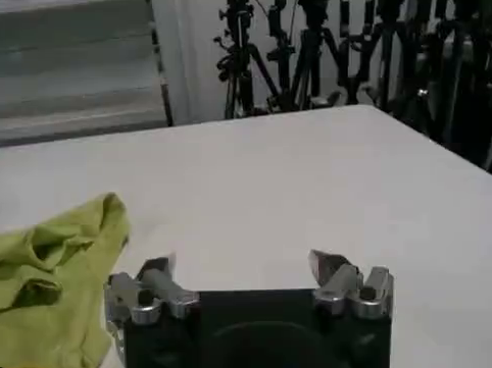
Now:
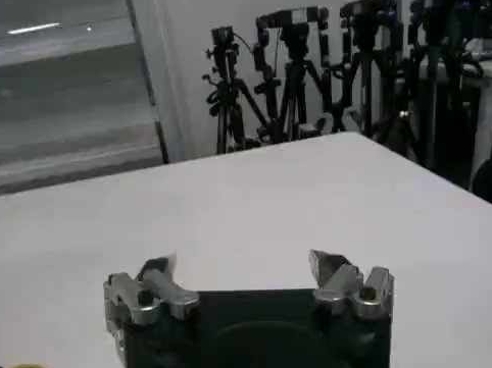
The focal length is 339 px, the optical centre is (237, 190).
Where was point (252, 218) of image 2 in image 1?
[255, 188]
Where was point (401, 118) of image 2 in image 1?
[419, 97]
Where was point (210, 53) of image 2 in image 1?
[223, 14]
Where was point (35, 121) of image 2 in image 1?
[39, 76]
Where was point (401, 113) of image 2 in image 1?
[420, 91]
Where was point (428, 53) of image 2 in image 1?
[455, 29]
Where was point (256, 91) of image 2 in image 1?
[269, 58]
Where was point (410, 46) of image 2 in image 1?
[437, 20]
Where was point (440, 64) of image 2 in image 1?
[467, 42]
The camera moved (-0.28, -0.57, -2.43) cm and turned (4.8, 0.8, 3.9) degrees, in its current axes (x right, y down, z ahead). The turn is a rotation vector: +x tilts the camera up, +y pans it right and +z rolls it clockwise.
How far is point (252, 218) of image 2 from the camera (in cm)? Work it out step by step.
Match in image 1: (255, 188)
Lens distortion: small
With the camera's turn undone = (255, 188) rotated by (-4.8, -0.8, -3.9) degrees = (251, 215)
Parallax in y = 215 - 218 = -3 px, too small to triangulate
Estimated depth: about 46.0 cm
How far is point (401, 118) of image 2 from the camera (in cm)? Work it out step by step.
Match in image 1: (419, 97)
Lens distortion: small
With the camera's turn undone = (419, 97) rotated by (-4.8, -0.8, -3.9) degrees = (404, 116)
Parallax in x = 404 - 401 = 3 px, too small to triangulate
Estimated depth: about 118.7 cm
